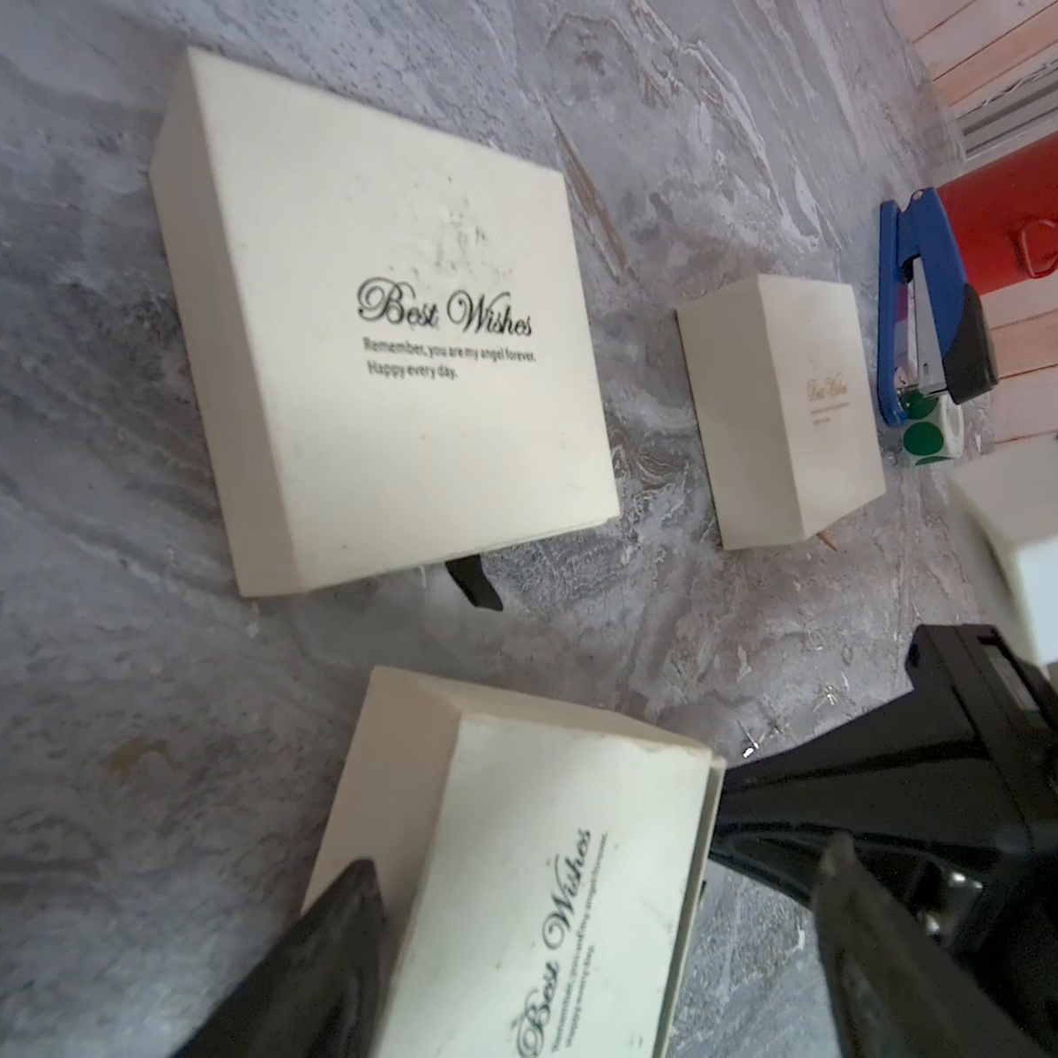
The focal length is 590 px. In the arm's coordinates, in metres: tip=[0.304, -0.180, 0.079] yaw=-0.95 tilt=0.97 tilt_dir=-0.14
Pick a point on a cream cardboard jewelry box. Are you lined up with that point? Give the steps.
Cream cardboard jewelry box: pixel (377, 270)
Going straight down, the gripper lands at: (537, 853)
Offset right in the picture ≈ -0.032 m
Offset up in the picture ≈ 0.097 m
Picture right, in the arm's axes = (cos(yaw), sin(yaw)) = (cos(-0.95), sin(-0.95)) = (0.582, -0.813)
Picture up, in the arm's axes = (-sin(yaw), cos(yaw)) = (0.813, 0.582)
Move = offset right × picture right + offset up × picture up = -0.032 × (0.582, -0.813) + 0.097 × (0.813, 0.582) = (0.060, 0.082) m
Target = tip + move = (0.304, -0.180) + (0.060, 0.082) = (0.364, -0.098) m
Length of the move = √(0.060² + 0.082²) = 0.102 m
Lined up (within 0.02 m)? 0.102 ≥ 0.02, so no
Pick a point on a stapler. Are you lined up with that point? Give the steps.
Stapler: pixel (947, 365)
Going straight down, the gripper lands at: (537, 853)
Offset right in the picture ≈ 0.314 m
Offset up in the picture ≈ 0.191 m
Picture right, in the arm's axes = (cos(yaw), sin(yaw)) = (cos(-0.95), sin(-0.95)) = (0.582, -0.813)
Picture up, in the arm's axes = (-sin(yaw), cos(yaw)) = (0.813, 0.582)
Move = offset right × picture right + offset up × picture up = 0.314 × (0.582, -0.813) + 0.191 × (0.813, 0.582) = (0.338, -0.144) m
Target = tip + move = (0.304, -0.180) + (0.338, -0.144) = (0.642, -0.324) m
Length of the move = √(0.338² + (-0.144)²) = 0.367 m
Lined up (within 0.02 m)? 0.367 ≥ 0.02, so no
